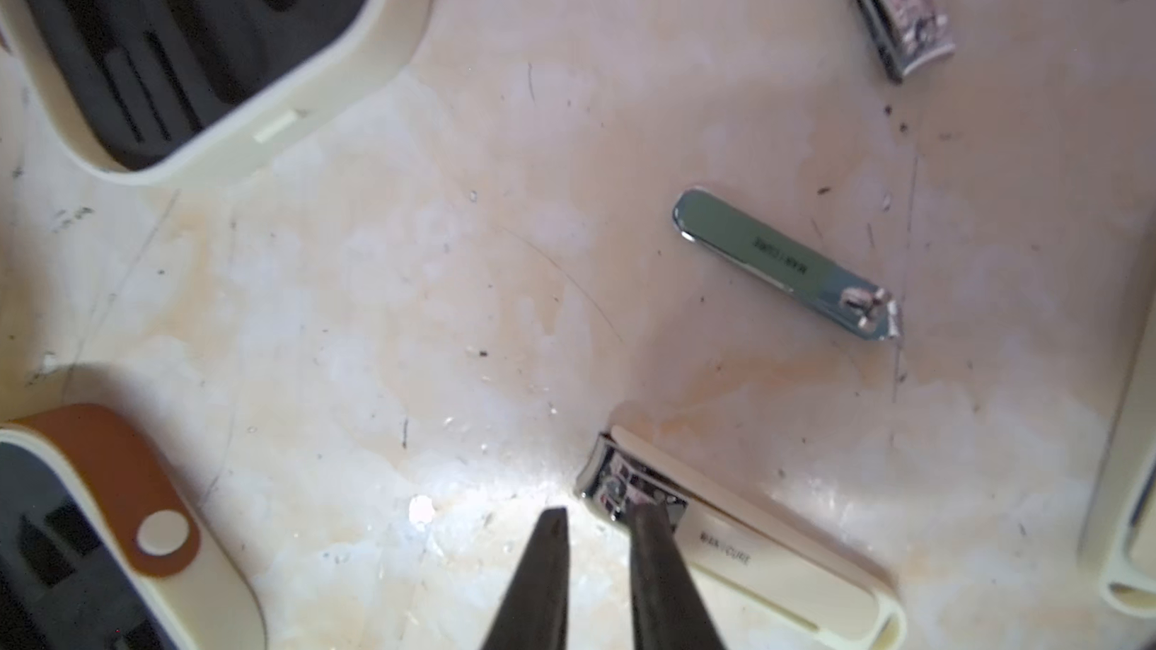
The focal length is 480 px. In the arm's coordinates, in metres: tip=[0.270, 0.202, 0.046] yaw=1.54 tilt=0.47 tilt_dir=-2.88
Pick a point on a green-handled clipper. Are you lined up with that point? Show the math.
Green-handled clipper: at (771, 256)
Going straight down, the gripper lands at: (611, 473)
Error right in the image ≈ 0.039 m
Error up in the image ≈ 0.056 m
Image right, in the arm's axes = (cos(yaw), sin(yaw)) = (cos(1.54), sin(1.54)) = (0.031, 1.000)
Image up, in the arm's axes = (-sin(yaw), cos(yaw)) = (-1.000, 0.031)
Move = error right * image right + error up * image up = 0.039 * (0.031, 1.000) + 0.056 * (-1.000, 0.031) = (-0.055, 0.041) m
Goal = tip + move = (0.270, 0.202) + (-0.055, 0.041) = (0.215, 0.243) m
Distance to move = sqrt((-0.055)^2 + 0.041^2) = 0.069 m
Lined up (within 0.02 m)? 0.069 >= 0.02, so no
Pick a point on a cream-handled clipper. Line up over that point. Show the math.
Cream-handled clipper: at (733, 539)
Going straight down, the gripper lands at: (611, 473)
Error right in the image ≈ 0.032 m
Error up in the image ≈ -0.015 m
Image right, in the arm's axes = (cos(yaw), sin(yaw)) = (cos(1.54), sin(1.54)) = (0.031, 1.000)
Image up, in the arm's axes = (-sin(yaw), cos(yaw)) = (-1.000, 0.031)
Move = error right * image right + error up * image up = 0.032 * (0.031, 1.000) + (-0.015) * (-1.000, 0.031) = (0.016, 0.032) m
Goal = tip + move = (0.270, 0.202) + (0.016, 0.032) = (0.286, 0.234) m
Distance to move = sqrt(0.016^2 + 0.032^2) = 0.036 m
Lined up to begin with (within 0.02 m)? 0.036 >= 0.02, so no
